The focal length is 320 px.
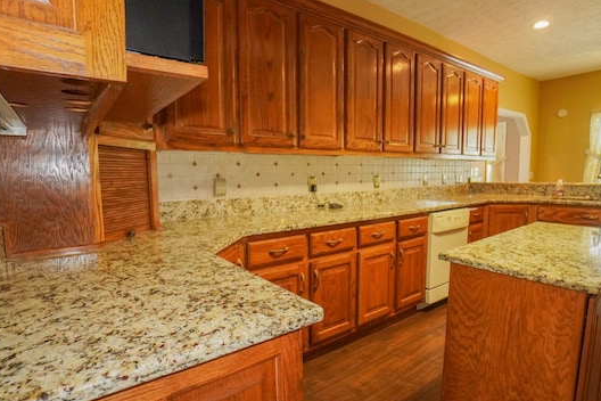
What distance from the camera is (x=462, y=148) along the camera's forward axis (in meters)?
3.44

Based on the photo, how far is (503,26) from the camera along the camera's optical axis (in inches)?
134

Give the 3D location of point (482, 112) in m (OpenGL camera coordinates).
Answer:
(2.00, 0.97, -3.62)

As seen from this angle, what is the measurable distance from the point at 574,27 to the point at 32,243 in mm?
4914

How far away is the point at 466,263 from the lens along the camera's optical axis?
129cm

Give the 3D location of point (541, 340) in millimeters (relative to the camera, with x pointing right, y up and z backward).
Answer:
(863, -501, -1140)

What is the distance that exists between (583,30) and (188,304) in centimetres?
480

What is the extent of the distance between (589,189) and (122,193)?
4240 mm

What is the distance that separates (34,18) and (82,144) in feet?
2.82

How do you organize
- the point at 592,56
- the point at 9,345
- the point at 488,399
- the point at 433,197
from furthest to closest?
1. the point at 592,56
2. the point at 433,197
3. the point at 488,399
4. the point at 9,345

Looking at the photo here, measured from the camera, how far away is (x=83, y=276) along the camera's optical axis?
3.04 ft

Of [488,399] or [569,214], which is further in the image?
[569,214]

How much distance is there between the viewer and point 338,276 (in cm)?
208

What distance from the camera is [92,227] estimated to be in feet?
4.21

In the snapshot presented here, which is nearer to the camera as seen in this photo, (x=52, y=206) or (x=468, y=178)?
(x=52, y=206)

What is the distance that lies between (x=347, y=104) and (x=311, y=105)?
338 millimetres

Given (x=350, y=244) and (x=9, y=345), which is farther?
(x=350, y=244)

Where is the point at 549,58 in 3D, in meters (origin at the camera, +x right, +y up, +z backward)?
(3.34, 1.89, -4.44)

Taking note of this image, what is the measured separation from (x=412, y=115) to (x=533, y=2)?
1.46 meters

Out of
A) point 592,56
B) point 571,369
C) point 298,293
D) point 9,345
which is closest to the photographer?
point 9,345

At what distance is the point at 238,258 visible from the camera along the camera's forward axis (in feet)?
5.40

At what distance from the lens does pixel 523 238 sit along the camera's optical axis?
5.25 ft

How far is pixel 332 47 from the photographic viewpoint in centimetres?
229
